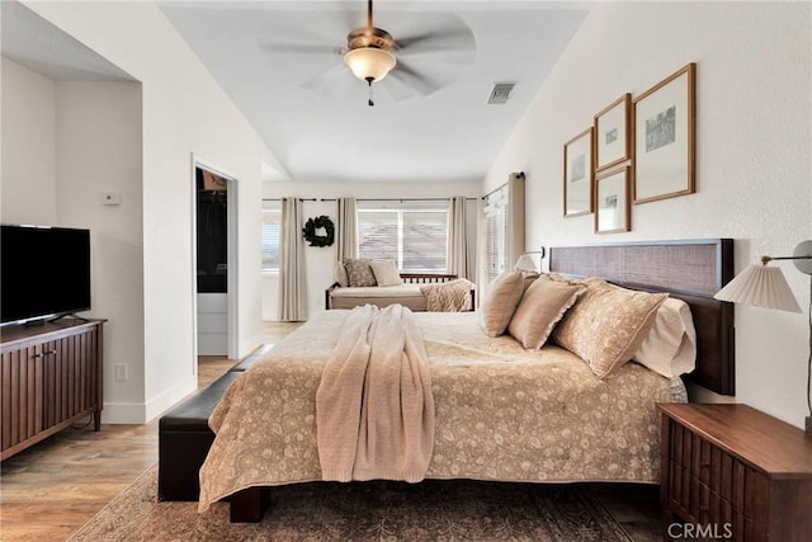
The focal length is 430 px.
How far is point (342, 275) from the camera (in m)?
6.105
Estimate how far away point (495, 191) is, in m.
5.887
